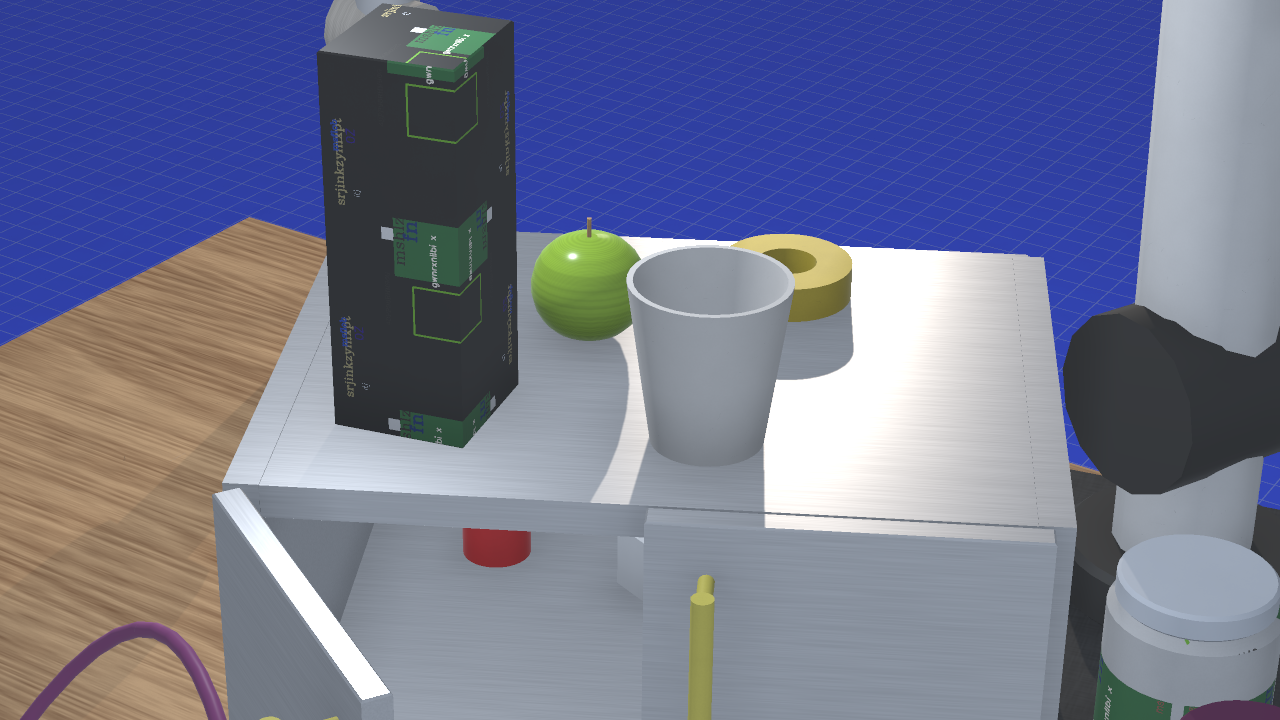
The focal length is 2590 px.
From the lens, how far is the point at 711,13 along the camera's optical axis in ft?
16.112

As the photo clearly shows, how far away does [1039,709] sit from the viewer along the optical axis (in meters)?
1.206

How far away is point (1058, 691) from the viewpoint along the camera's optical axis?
1.218 metres

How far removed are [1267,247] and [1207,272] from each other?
1.32 inches

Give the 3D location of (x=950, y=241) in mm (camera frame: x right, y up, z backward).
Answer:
(479, 183, -4004)

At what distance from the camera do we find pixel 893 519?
3.883ft

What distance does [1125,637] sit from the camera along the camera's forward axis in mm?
1299

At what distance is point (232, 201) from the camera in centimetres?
411.1

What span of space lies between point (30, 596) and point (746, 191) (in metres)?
2.766

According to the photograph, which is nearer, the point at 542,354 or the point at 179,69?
the point at 542,354

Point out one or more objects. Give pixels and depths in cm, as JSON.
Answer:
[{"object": "jar", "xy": [1187, 629], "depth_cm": 127.6}, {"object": "box", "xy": [420, 221], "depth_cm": 118.8}]

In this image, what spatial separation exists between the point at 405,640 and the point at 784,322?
0.333 m

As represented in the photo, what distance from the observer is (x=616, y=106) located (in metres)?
4.486

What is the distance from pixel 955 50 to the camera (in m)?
4.748

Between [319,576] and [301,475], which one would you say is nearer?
[301,475]

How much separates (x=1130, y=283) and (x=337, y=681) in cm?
294.1

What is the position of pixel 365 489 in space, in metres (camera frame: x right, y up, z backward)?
(-0.127, -0.060, -1.202)
